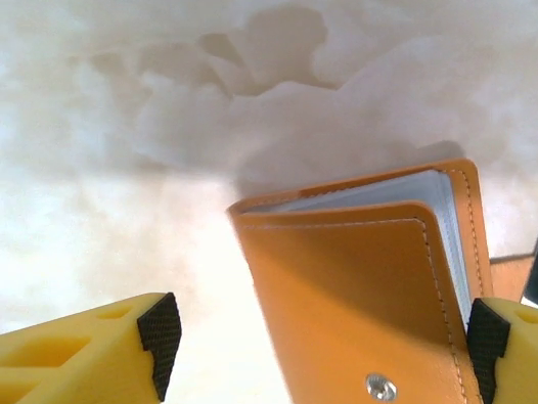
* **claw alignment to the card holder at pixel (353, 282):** 0.007 metres to the right, 0.002 metres up.
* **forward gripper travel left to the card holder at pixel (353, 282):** 0.009 metres.
